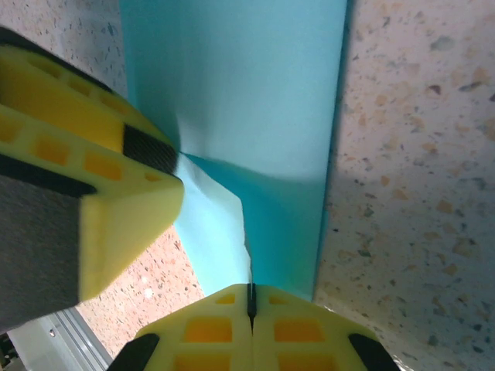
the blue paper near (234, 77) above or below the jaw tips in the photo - above
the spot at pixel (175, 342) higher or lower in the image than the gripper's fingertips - lower
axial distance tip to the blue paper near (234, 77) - 0.028 m
